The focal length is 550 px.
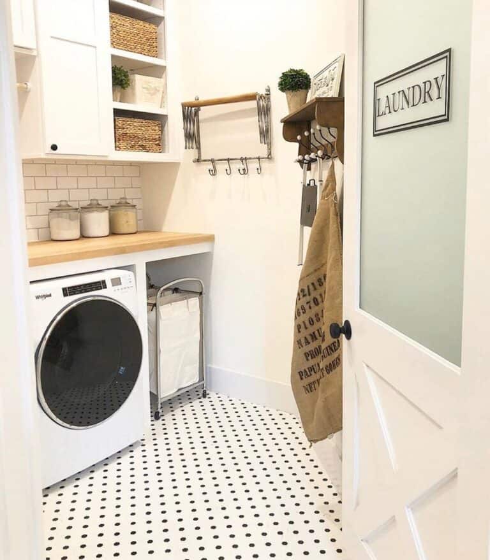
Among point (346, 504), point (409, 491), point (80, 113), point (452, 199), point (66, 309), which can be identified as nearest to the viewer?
point (452, 199)

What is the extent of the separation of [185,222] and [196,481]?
1639mm

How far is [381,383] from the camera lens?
155 cm

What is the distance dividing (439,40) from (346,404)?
1133 millimetres

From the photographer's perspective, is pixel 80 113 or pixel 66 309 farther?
pixel 80 113

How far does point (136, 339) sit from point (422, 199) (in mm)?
1822

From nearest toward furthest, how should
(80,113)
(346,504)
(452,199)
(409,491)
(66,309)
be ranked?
(452,199), (409,491), (346,504), (66,309), (80,113)

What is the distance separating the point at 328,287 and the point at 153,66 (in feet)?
6.58

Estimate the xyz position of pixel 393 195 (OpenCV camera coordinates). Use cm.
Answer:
(39, -22, 145)

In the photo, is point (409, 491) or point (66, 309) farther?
point (66, 309)

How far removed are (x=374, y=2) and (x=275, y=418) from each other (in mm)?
2269

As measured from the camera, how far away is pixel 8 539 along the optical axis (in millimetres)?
1390

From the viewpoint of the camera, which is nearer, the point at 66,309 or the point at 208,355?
the point at 66,309

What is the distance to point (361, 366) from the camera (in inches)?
66.3

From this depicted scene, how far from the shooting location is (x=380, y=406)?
1.56m

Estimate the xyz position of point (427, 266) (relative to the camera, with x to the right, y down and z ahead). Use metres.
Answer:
(0.42, -0.03, 1.28)

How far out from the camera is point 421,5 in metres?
1.25

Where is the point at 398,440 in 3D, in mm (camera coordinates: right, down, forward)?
(403, 422, 1448)

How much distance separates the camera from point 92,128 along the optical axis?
115 inches

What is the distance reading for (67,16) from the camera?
2.72m

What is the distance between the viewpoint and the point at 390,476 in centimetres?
149

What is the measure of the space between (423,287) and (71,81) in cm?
221

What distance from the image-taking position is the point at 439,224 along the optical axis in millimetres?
1214
